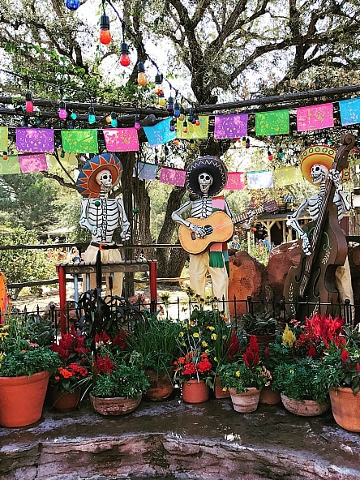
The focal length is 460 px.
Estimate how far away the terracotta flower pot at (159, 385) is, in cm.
385.2
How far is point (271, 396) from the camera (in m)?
3.719
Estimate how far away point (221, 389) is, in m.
3.861
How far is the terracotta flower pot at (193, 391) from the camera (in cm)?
381.1
